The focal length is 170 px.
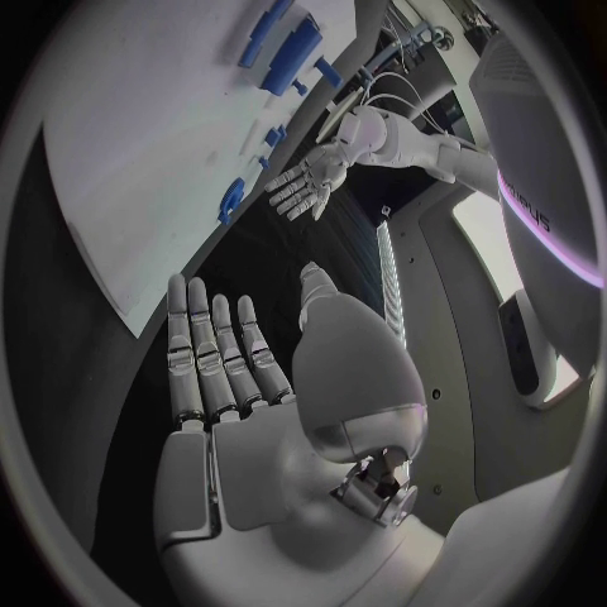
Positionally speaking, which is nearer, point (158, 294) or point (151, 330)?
point (158, 294)

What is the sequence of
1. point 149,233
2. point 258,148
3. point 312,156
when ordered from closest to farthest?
point 149,233, point 258,148, point 312,156

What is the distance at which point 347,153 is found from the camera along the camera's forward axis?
26.8cm

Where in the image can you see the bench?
[114, 405]

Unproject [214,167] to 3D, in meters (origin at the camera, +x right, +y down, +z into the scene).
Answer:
(-0.092, -0.117, 0.148)

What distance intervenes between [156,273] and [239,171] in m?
0.181

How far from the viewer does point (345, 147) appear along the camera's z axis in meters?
0.261

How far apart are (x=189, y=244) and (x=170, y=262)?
0.148ft

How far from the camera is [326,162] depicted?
0.281m

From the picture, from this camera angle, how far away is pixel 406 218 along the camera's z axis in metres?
3.059

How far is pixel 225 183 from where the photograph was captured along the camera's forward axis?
0.714 feet

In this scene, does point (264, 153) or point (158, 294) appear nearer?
point (158, 294)

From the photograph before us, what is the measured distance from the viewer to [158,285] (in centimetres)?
18.2

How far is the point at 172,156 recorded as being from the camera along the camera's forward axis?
0.078 m

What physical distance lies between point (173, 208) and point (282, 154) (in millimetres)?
478

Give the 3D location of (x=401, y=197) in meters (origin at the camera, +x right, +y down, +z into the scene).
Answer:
(2.289, -1.880, 3.119)

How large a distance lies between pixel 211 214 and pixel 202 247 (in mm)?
110

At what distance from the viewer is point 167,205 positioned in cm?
10.2
